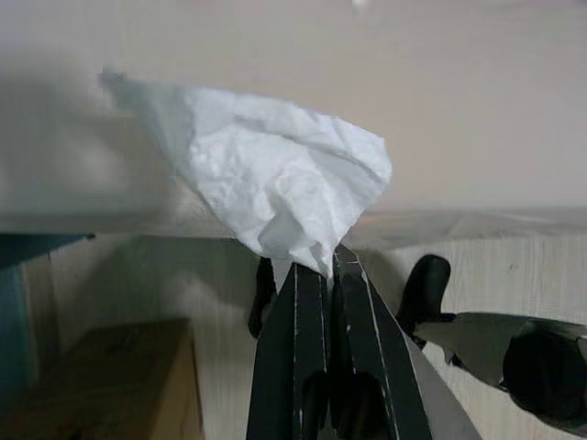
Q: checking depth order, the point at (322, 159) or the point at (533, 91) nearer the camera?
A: The point at (322, 159).
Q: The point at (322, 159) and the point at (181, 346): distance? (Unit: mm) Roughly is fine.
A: 585 mm.
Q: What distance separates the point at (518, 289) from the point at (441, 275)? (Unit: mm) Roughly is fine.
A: 166 mm.
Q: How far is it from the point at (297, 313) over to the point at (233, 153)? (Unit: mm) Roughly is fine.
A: 36 mm.
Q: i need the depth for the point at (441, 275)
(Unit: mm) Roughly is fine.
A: 690 mm.
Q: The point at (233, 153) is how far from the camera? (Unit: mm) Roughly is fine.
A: 81 mm.
